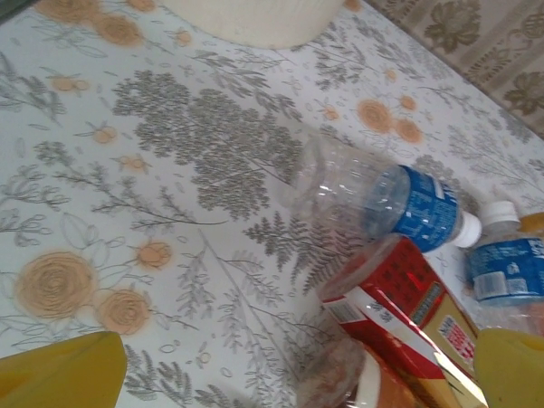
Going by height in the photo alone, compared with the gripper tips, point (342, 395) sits lower.
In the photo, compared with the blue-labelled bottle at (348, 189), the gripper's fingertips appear lower.
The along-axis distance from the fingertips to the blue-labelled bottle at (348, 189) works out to 15 centimeters.
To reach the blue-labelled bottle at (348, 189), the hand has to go right.
